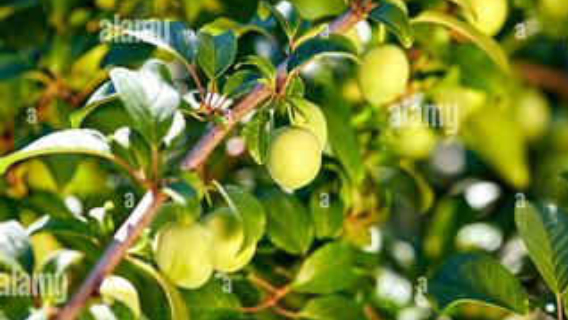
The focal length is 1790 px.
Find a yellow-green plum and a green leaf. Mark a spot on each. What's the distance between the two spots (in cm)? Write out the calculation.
Yellow-green plum: at (184, 254), depth ≈ 76.1 cm
Green leaf: at (477, 283), depth ≈ 82.3 cm
Gap across the image ≈ 12.7 cm
Depth gap = 82.3 - 76.1 = 6.2 cm
Total distance = √(gap across the image² + depth gap²) = √(12.7² + 6.2²) = 14.1 cm
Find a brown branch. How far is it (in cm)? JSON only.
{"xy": [213, 138], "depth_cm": 75.3}
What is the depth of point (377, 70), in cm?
87.6
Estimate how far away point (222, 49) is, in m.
0.76
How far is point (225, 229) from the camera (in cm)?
78.4
